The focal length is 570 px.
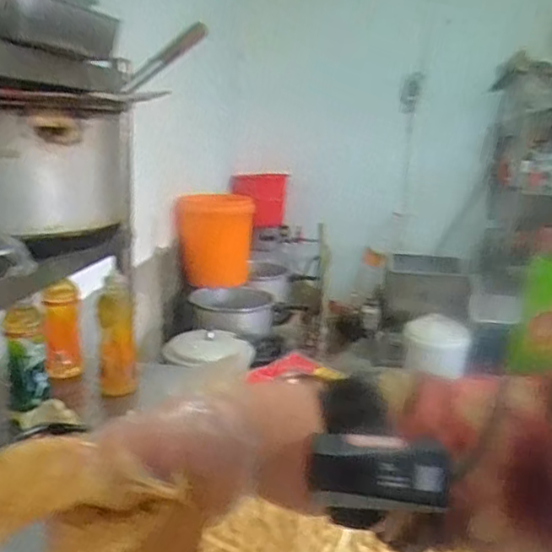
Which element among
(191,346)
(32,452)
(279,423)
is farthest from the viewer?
(191,346)

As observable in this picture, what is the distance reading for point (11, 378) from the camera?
0.94 m

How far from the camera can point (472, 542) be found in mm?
315

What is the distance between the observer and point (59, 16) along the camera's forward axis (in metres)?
0.70

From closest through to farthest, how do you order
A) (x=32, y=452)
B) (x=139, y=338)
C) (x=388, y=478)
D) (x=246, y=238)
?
(x=32, y=452)
(x=388, y=478)
(x=139, y=338)
(x=246, y=238)

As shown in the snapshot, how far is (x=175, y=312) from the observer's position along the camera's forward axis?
229.6 centimetres

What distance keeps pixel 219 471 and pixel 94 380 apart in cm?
82.3

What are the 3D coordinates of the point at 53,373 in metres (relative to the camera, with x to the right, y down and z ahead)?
(-0.438, 0.192, 1.131)

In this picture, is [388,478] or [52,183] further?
[52,183]

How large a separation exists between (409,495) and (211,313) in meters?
1.98

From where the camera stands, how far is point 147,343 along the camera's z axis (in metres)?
2.11

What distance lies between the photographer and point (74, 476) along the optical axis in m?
0.25

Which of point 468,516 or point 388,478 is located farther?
point 468,516

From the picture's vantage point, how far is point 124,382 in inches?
41.96

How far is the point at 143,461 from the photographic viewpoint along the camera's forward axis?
0.27 m

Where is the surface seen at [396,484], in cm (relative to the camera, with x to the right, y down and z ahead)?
(5.7, 9.9, 27.1)

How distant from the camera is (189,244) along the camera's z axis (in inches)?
91.17

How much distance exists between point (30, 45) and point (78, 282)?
0.49 metres

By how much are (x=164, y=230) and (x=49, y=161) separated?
1.44 metres

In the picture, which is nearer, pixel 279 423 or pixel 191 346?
pixel 279 423

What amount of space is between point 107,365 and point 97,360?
0.067 feet

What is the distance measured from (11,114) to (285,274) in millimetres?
2097

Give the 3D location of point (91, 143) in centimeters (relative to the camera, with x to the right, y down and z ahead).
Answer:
(-25.9, -18.6, 80.8)
